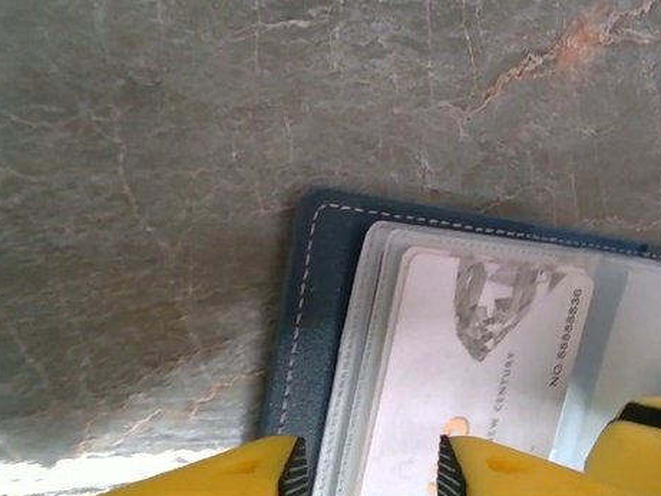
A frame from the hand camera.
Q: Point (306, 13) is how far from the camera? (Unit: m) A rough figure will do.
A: 0.11 m
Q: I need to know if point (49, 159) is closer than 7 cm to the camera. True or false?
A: false
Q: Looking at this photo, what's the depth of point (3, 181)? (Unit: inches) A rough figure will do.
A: 4 in
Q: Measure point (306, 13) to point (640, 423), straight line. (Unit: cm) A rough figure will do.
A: 12 cm
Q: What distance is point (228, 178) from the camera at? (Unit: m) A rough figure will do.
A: 0.11 m
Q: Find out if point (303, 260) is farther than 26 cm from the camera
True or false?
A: false
